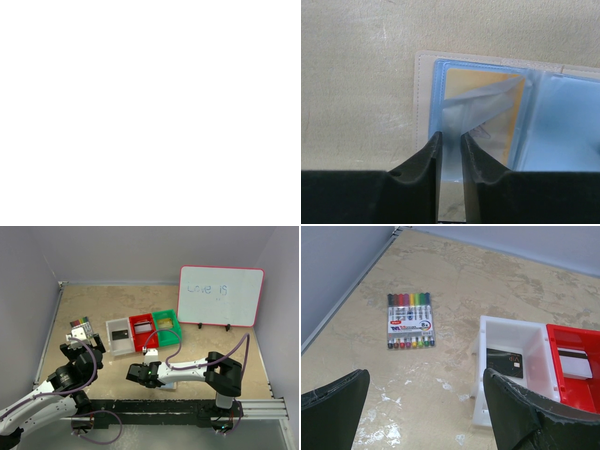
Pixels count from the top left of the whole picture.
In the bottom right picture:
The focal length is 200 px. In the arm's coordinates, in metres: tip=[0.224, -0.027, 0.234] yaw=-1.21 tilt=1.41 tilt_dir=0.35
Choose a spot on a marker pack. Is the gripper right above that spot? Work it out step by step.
Marker pack: at (409, 321)
Spot straight below the gripper: (425, 428)
Error right in the image ≈ -0.039 m
Error up in the image ≈ 0.208 m
Image right, in the arm's axes = (cos(yaw), sin(yaw)) = (cos(-1.21), sin(-1.21)) = (0.353, -0.936)
Image up, in the arm's axes = (-sin(yaw), cos(yaw)) = (0.936, 0.353)
Move = error right × image right + error up × image up = -0.039 × (0.353, -0.936) + 0.208 × (0.936, 0.353) = (0.181, 0.110) m
Goal = tip + move = (0.224, -0.027) + (0.181, 0.110) = (0.405, 0.083) m
Length of the move = √(0.181² + 0.110²) = 0.212 m
Lined up (within 0.02 m)? 0.212 ≥ 0.02, so no
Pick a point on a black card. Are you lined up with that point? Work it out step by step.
Black card: at (504, 362)
Spot straight below the gripper: (425, 428)
Error right in the image ≈ 0.156 m
Error up in the image ≈ 0.121 m
Image right, in the arm's axes = (cos(yaw), sin(yaw)) = (cos(-1.21), sin(-1.21)) = (0.353, -0.936)
Image up, in the arm's axes = (-sin(yaw), cos(yaw)) = (0.936, 0.353)
Move = error right × image right + error up × image up = 0.156 × (0.353, -0.936) + 0.121 × (0.936, 0.353) = (0.168, -0.103) m
Goal = tip + move = (0.224, -0.027) + (0.168, -0.103) = (0.392, -0.130) m
Length of the move = √(0.168² + (-0.103)²) = 0.197 m
Lined up (within 0.02 m)? 0.197 ≥ 0.02, so no
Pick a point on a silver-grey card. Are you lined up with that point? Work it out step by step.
Silver-grey card: at (575, 363)
Spot straight below the gripper: (425, 428)
Error right in the image ≈ 0.290 m
Error up in the image ≈ 0.113 m
Image right, in the arm's axes = (cos(yaw), sin(yaw)) = (cos(-1.21), sin(-1.21)) = (0.353, -0.936)
Image up, in the arm's axes = (-sin(yaw), cos(yaw)) = (0.936, 0.353)
Move = error right × image right + error up × image up = 0.290 × (0.353, -0.936) + 0.113 × (0.936, 0.353) = (0.208, -0.232) m
Goal = tip + move = (0.224, -0.027) + (0.208, -0.232) = (0.432, -0.259) m
Length of the move = √(0.208² + (-0.232)²) = 0.312 m
Lined up (within 0.02 m)? 0.312 ≥ 0.02, so no
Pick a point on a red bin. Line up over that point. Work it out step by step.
Red bin: at (578, 332)
Spot straight below the gripper: (425, 428)
Error right in the image ≈ 0.273 m
Error up in the image ≈ 0.148 m
Image right, in the arm's axes = (cos(yaw), sin(yaw)) = (cos(-1.21), sin(-1.21)) = (0.353, -0.936)
Image up, in the arm's axes = (-sin(yaw), cos(yaw)) = (0.936, 0.353)
Move = error right × image right + error up × image up = 0.273 × (0.353, -0.936) + 0.148 × (0.936, 0.353) = (0.235, -0.203) m
Goal = tip + move = (0.224, -0.027) + (0.235, -0.203) = (0.459, -0.230) m
Length of the move = √(0.235² + (-0.203)²) = 0.311 m
Lined up to begin with (within 0.02 m)? 0.311 ≥ 0.02, so no
